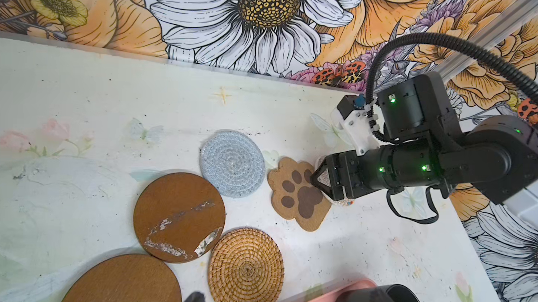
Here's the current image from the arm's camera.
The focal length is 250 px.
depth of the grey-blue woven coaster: 15.7 inches
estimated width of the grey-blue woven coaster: 4.1 inches
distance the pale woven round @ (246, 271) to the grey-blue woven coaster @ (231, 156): 6.4 inches
